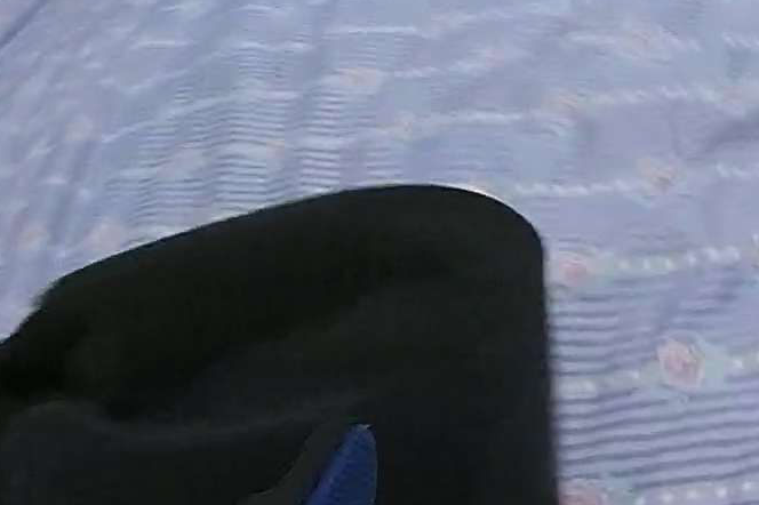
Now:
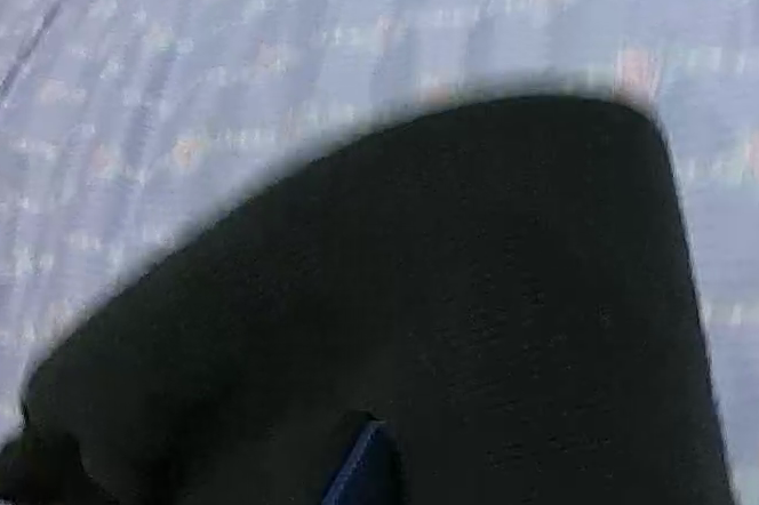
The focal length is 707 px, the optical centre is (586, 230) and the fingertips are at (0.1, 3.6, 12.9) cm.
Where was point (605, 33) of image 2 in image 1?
[452, 164]
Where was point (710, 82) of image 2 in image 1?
[530, 208]
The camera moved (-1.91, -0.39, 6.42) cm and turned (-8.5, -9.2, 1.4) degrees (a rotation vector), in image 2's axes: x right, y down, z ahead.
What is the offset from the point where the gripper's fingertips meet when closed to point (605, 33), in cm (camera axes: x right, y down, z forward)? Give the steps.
In image 1: (452, 164)
Lens distortion: too large to triangulate
Depth ≈ 28.2 cm
Right of the camera ≈ 0.8 cm
Down from the camera ≈ -8.1 cm
From the fingertips = (right, down, depth) − fingertips = (0.8, -8.1, 28.2) − (0.1, 3.6, 12.9) = (0.7, -11.7, 15.3) cm
Is that point where the fingertips would close? no
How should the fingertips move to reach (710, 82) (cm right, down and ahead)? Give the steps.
In image 1: (530, 208)
Lens distortion: small
Corrected for the turn = (530, 208) rotated by (8.5, 9.2, -1.4) degrees = (642, 102)
Disparity in x = 642 − 710 = -68 px
Pixels from centre = 642 − 586 = 56 px
Depth = (focal length × move right − pixels from centre × move ahead) / disparity = (707 × (-1.91) − 56 × 6.42) / (-68) = (-1350.37 − 359.52) / (-68) = -1709.89 / (-68) = 25.1 cm
Right of the camera ≈ 4.5 cm
Down from the camera ≈ -5.4 cm
From the fingertips = (right, down, depth) − fingertips = (4.5, -5.4, 25.1) − (0.1, 3.6, 12.9) = (4.4, -9.0, 12.2) cm
Is that point where the fingertips would close? no
